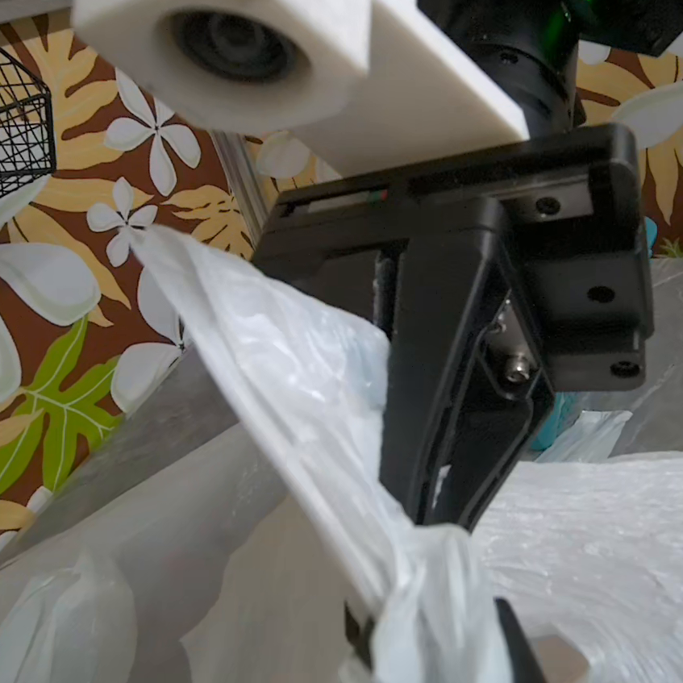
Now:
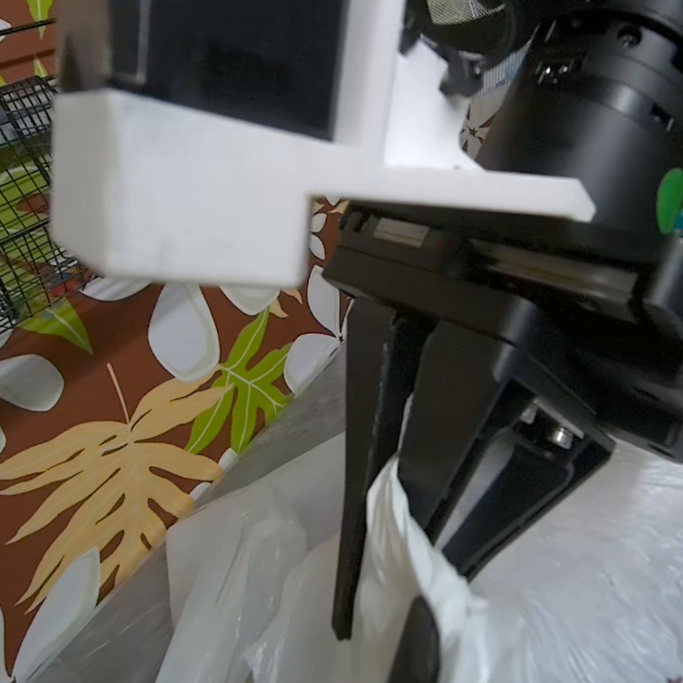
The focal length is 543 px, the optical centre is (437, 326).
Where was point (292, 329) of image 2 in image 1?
[119, 339]
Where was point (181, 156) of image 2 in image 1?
moved
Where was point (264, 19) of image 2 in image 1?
moved
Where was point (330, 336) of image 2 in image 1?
[168, 345]
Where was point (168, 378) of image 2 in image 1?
out of view
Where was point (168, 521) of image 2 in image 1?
out of view
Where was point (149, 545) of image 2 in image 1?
out of view
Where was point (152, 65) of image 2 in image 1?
moved
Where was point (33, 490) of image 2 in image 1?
out of view
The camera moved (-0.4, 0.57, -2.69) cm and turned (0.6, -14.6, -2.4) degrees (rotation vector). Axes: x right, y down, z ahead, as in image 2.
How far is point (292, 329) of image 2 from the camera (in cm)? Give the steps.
In image 1: (119, 339)
Lens distortion: small
Without the rotation = (119, 339) rotated by (-0.6, 14.6, 2.4) degrees = (283, 334)
Shift in x = 283 - 292 = -9 px, too small to triangulate
Depth by eye ≈ 74.6 cm
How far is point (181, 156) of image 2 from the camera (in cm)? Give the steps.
In image 1: it moved, so can't triangulate
Depth by eye ≈ 6.0 cm
